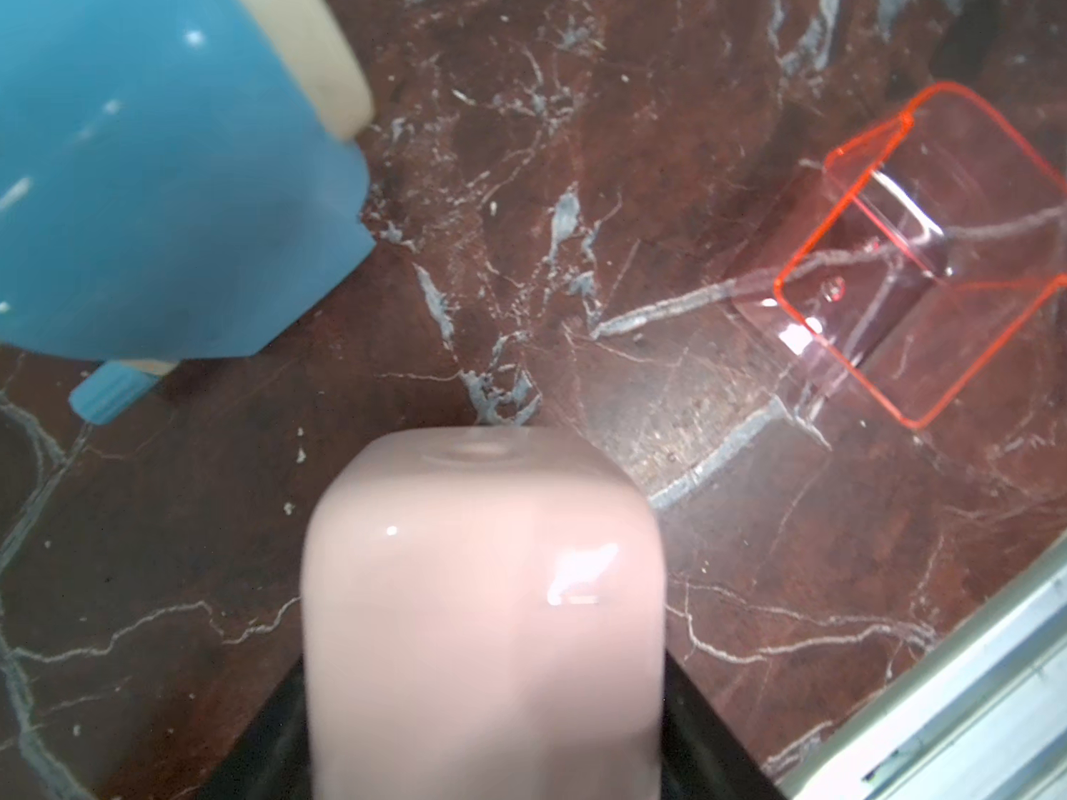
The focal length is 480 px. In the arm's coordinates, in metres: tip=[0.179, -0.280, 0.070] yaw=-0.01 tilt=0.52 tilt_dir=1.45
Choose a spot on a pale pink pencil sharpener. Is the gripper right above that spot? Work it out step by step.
Pale pink pencil sharpener: pixel (482, 616)
Where the gripper would land: (485, 646)
Error right in the picture ~ -0.002 m
Error up in the picture ~ 0.017 m
Picture right, in the arm's axes = (cos(yaw), sin(yaw)) = (cos(-0.01), sin(-0.01)) = (1.000, -0.010)
Picture up, in the arm's axes = (-sin(yaw), cos(yaw)) = (0.010, 1.000)
Move = error right * picture right + error up * picture up = -0.002 * (1.000, -0.010) + 0.017 * (0.010, 1.000) = (-0.002, 0.017) m
New position = tip + move = (0.179, -0.280) + (-0.002, 0.017) = (0.177, -0.263) m
Distance to move = sqrt((-0.002)**2 + 0.017**2) = 0.017 m
Lined up (within 0.02 m)? 0.017 < 0.02, so yes
